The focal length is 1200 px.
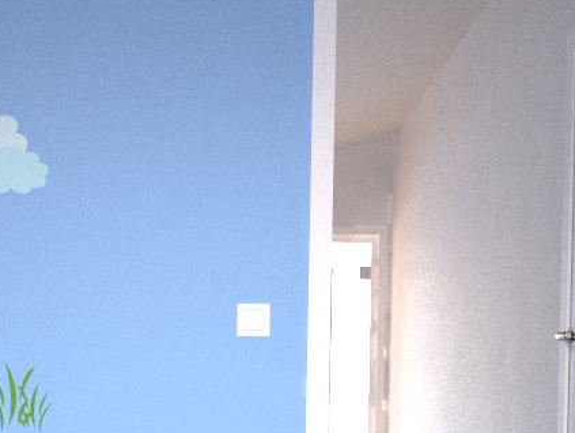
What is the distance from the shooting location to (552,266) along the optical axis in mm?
4820

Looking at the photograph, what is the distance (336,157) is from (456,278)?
9.88 ft

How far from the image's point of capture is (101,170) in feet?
9.80

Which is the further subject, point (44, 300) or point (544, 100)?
point (544, 100)

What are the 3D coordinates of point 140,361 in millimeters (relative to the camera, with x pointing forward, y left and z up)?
(2932, 360, -353)

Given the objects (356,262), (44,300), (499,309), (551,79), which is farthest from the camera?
(356,262)

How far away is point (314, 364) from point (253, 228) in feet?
1.20

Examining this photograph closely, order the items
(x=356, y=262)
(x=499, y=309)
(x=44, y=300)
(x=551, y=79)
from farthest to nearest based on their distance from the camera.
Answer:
(x=356, y=262) → (x=499, y=309) → (x=551, y=79) → (x=44, y=300)

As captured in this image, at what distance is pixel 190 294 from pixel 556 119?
93.6 inches

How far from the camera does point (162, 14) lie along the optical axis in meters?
3.05

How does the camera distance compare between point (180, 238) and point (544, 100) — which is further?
point (544, 100)

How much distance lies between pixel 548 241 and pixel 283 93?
2175mm

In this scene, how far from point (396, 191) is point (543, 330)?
4561 mm

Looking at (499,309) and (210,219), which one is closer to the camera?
(210,219)

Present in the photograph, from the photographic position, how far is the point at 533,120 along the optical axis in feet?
17.2

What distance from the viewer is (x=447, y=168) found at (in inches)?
285

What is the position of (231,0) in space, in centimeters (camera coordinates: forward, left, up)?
(306, 14, 52)

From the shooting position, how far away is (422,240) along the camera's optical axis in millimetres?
8067

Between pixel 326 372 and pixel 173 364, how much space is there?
38cm

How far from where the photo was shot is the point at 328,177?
3.00m

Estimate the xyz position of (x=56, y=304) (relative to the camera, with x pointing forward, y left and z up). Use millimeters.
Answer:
(2940, 568, -213)

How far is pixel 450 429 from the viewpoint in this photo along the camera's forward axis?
6764 mm

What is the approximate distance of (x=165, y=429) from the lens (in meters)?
2.91
